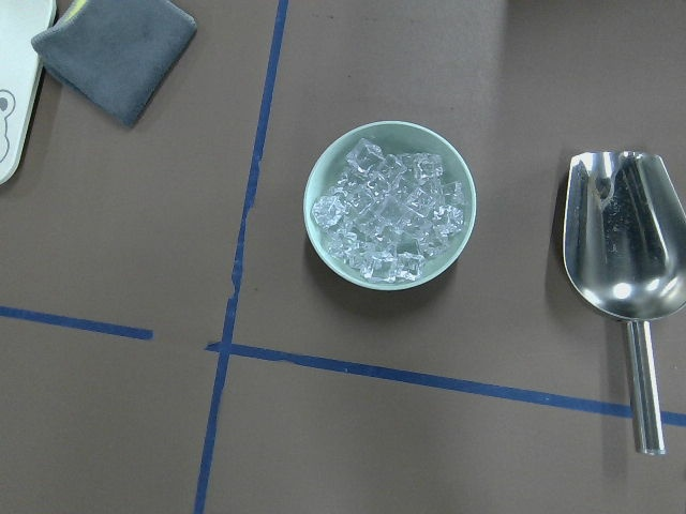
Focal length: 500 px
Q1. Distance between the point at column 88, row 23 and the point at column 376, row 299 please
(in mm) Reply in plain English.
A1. ~392mm

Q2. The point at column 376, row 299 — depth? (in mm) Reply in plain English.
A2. The camera is 440mm from the point at column 376, row 299.

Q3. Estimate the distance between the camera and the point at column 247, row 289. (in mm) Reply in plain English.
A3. The point at column 247, row 289 sits about 456mm away.

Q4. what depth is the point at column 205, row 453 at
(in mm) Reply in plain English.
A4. That's 446mm.

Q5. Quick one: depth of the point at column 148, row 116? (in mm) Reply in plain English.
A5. It's about 487mm away.

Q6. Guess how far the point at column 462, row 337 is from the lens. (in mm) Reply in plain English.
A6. That's 427mm.

